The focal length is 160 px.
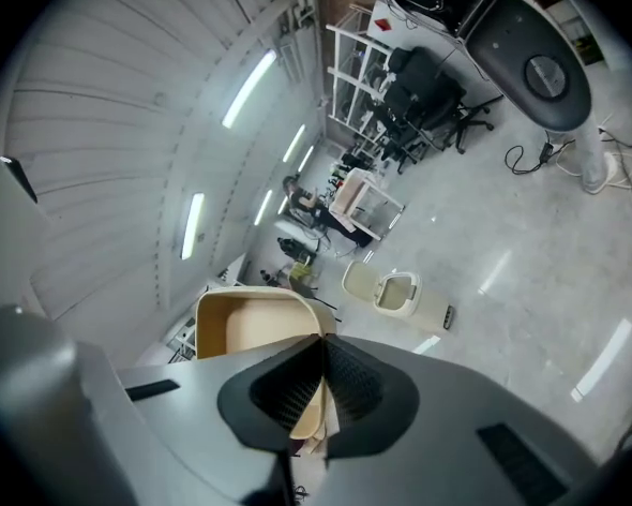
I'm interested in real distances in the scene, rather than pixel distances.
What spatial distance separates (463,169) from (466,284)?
1060 millimetres

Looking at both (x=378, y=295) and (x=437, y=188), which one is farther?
(x=437, y=188)

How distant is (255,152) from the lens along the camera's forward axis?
323.7 cm

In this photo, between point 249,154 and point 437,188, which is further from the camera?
point 249,154

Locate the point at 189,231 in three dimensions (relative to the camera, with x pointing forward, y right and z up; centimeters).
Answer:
(208.3, -190.4, 33.2)

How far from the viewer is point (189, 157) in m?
1.735

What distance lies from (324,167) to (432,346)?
4866 millimetres

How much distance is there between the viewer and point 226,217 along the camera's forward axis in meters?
3.562

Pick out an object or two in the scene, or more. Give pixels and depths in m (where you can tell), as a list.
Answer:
- bin (395,293): 0.814 m
- container (258,327)

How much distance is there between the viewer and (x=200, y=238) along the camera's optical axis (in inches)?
99.60

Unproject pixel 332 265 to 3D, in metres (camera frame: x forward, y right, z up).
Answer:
(3.342, 0.346, -0.258)

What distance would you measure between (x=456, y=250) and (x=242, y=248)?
17.888 ft

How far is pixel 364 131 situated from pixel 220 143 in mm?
3264

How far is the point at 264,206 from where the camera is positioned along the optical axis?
182.88 inches

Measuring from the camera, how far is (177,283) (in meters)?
2.642

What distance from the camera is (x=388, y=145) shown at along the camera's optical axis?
2039mm

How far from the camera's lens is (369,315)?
4.778 feet

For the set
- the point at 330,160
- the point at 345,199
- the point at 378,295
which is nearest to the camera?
the point at 378,295
